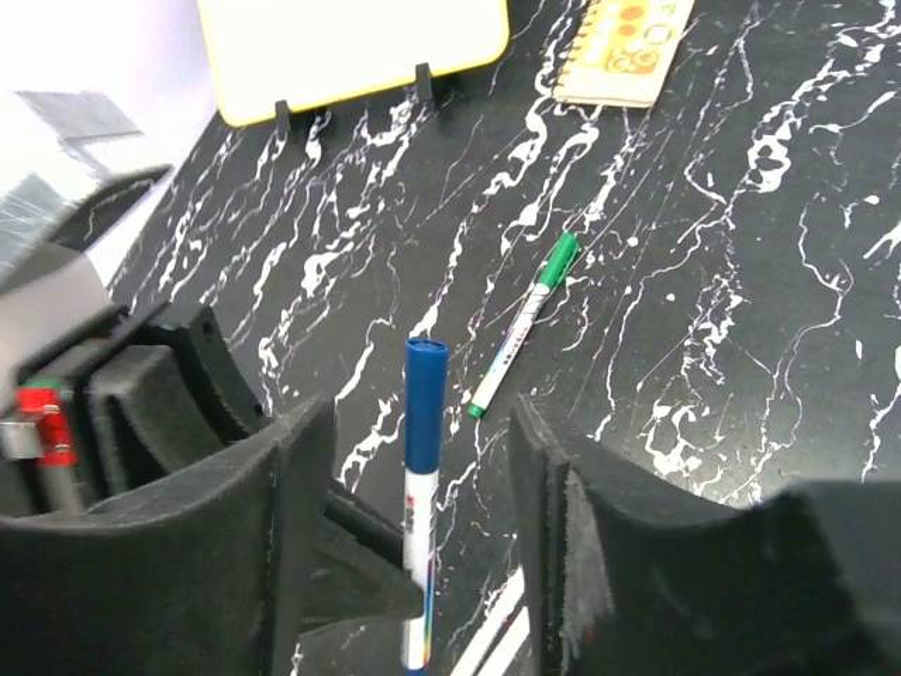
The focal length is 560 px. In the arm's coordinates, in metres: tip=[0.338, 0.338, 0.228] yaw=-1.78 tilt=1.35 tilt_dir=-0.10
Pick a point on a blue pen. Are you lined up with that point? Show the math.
Blue pen: pixel (427, 355)
Spot straight below the gripper: (426, 409)
Offset right in the image ≈ 0.005 m
Offset up in the image ≈ 0.011 m
Image right, in the arm's axes = (cos(yaw), sin(yaw)) = (cos(-1.78), sin(-1.78)) = (-0.208, -0.978)
Image up, in the arm's axes = (-sin(yaw), cos(yaw)) = (0.978, -0.208)
Move = offset right × image right + offset up × image up = 0.005 × (-0.208, -0.978) + 0.011 × (0.978, -0.208) = (0.010, -0.007) m
Goal = tip + move = (0.338, 0.338) + (0.010, -0.007) = (0.348, 0.331) m
Length of the move = √(0.010² + (-0.007)²) = 0.012 m
Lined up (within 0.02 m)? 0.012 < 0.02, so yes
